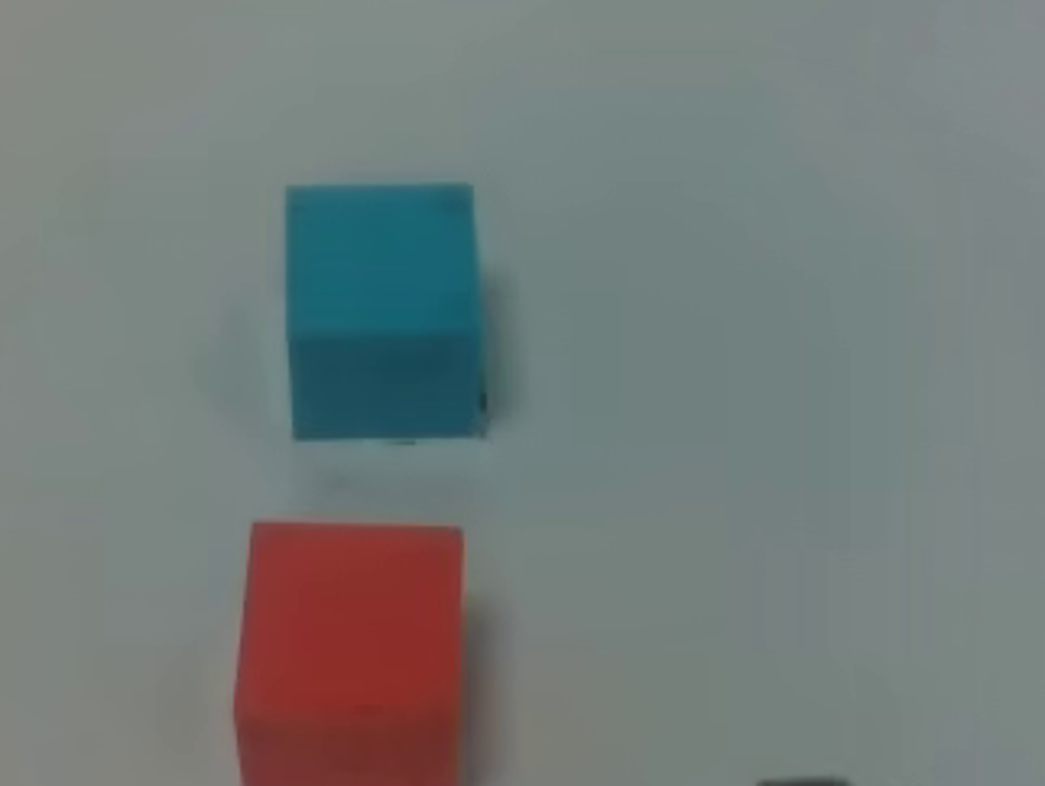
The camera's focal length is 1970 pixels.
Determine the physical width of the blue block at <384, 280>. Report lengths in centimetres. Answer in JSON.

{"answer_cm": 3.9}

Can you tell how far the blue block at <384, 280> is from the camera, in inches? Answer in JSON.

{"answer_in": 16.1}

